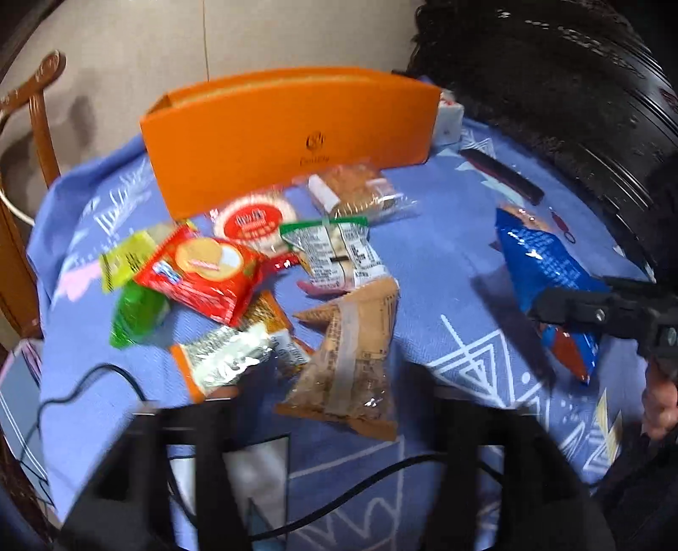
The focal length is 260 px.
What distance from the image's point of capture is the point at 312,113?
0.21m

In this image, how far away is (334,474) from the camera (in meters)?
0.11

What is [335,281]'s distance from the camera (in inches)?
6.52

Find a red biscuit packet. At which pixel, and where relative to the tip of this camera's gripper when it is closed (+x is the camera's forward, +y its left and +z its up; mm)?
(204, 271), offset (10, 78, 39)

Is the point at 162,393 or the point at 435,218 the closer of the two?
the point at 162,393

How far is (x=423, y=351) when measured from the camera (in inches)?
6.18

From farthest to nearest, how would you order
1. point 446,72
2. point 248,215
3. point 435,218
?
1. point 446,72
2. point 435,218
3. point 248,215

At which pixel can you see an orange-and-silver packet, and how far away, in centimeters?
[229, 360], 13.4 centimeters

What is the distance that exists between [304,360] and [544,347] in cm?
18.4

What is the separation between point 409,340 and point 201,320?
0.14m

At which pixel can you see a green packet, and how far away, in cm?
(136, 314), 12.6 cm

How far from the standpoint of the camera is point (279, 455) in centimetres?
11.4

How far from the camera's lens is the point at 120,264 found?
6.04 inches

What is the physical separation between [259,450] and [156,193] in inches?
12.84

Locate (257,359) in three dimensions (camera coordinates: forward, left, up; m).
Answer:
(0.136, 0.044, -0.045)

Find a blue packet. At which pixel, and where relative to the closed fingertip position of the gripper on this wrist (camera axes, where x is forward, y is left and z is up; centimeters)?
(543, 271), offset (-2.4, -11.1, 3.9)

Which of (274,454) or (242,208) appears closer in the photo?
(274,454)

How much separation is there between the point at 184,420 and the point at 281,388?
7.6cm

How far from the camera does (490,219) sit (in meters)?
0.25

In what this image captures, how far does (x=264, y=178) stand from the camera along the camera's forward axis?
0.796ft

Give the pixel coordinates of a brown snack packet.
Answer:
(352, 352)

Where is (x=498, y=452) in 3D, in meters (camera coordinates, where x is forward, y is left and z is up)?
(0.109, -0.099, -0.105)

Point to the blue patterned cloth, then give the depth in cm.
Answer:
[445,221], 24.5 cm
